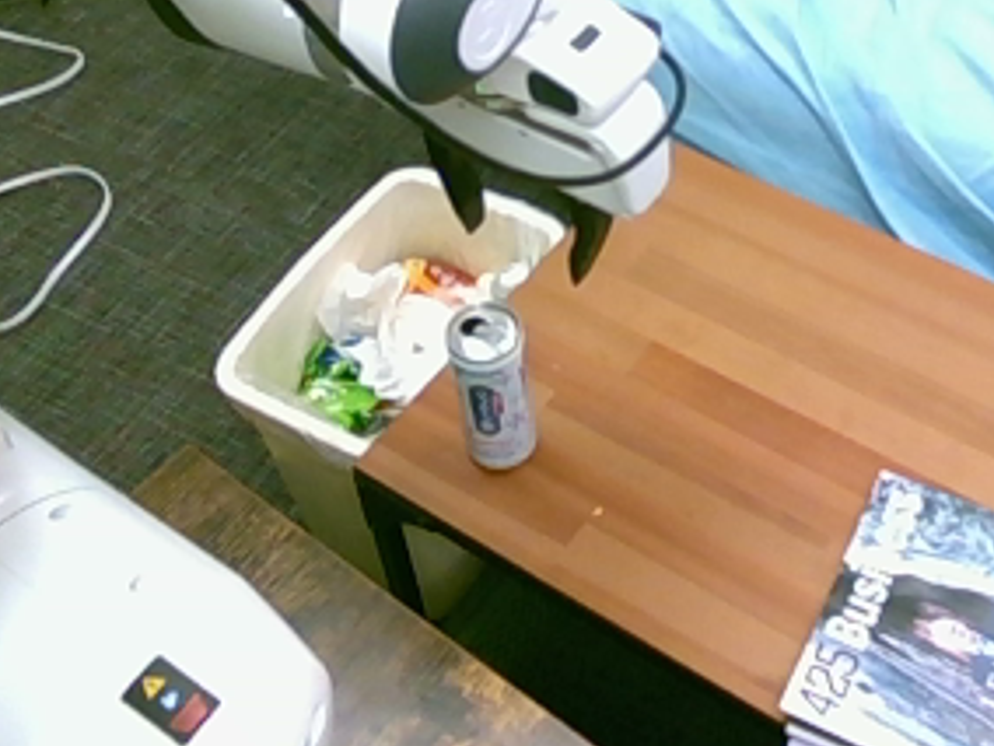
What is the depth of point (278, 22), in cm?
63.8
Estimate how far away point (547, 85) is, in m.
0.734
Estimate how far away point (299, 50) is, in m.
0.646
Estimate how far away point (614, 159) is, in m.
0.758
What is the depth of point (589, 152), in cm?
77.7
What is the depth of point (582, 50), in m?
0.736
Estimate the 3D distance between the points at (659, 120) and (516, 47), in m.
0.130
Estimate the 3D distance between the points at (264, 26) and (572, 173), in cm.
21.7
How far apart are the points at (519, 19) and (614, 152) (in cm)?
11.9
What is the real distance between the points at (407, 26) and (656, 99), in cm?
19.2
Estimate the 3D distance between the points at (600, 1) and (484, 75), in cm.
13.6
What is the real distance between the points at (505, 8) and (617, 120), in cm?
12.4
